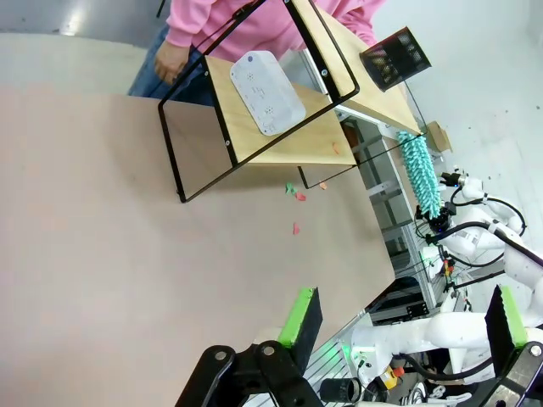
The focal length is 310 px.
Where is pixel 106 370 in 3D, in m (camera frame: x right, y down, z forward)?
(-0.230, 0.204, 0.332)

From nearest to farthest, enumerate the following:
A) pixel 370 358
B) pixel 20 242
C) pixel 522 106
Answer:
pixel 20 242, pixel 370 358, pixel 522 106

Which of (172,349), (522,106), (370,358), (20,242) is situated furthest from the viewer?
(522,106)

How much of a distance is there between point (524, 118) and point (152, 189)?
3.323 metres

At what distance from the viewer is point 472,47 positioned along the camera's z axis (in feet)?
7.614

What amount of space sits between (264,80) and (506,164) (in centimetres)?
302.8

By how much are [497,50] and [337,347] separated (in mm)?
3235

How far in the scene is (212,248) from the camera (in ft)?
1.957

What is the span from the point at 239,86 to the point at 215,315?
1.329 ft

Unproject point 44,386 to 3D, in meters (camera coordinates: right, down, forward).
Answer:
(-0.283, 0.203, 0.253)

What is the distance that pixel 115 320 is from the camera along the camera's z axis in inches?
14.74

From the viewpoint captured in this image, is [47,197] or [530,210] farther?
[530,210]

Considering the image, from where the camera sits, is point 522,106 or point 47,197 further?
point 522,106

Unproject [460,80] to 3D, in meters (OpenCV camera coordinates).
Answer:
(1.828, -1.386, 2.474)

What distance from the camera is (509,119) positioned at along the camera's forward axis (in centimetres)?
231.5

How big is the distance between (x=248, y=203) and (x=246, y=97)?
31.2cm

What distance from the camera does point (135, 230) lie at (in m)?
0.459

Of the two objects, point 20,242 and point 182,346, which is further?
point 182,346

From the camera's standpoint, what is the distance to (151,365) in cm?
38.8

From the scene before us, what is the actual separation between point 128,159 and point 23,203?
21.5cm

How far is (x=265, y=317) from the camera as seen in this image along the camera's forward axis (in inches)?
25.59

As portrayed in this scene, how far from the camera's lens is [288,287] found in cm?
76.1

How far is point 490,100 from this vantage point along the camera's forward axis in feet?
7.779
